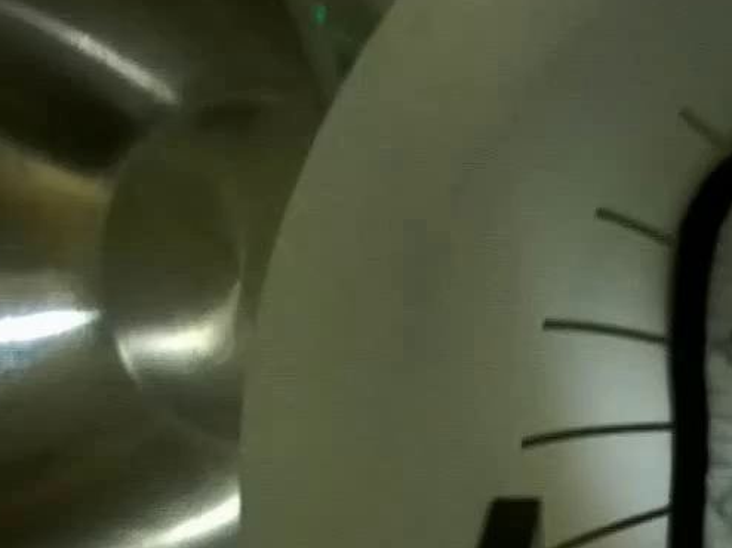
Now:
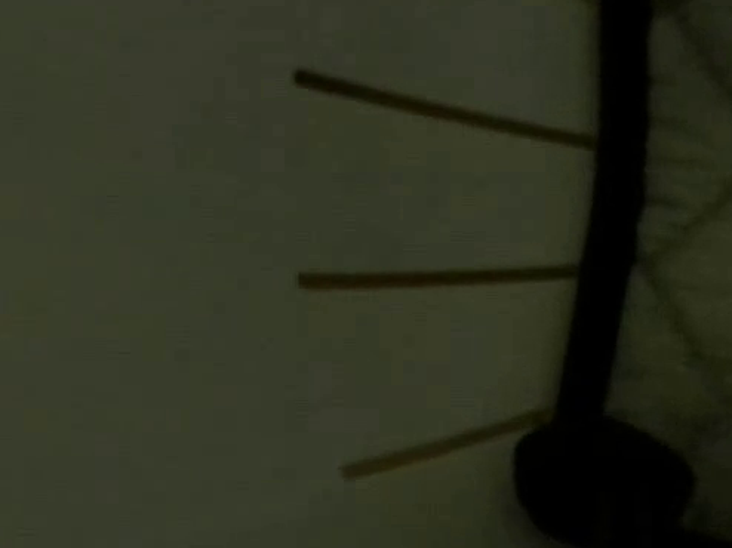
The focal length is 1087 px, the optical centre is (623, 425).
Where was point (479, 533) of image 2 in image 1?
out of view
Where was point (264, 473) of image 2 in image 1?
out of view
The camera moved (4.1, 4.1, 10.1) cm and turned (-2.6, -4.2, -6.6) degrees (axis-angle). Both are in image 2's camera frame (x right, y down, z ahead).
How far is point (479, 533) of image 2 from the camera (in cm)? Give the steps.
Match in image 1: out of view, so can't triangulate
Estimated depth ~ 17.7 cm
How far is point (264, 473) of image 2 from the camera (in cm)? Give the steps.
Match in image 1: out of view, so can't triangulate
Estimated depth ~ 13.8 cm
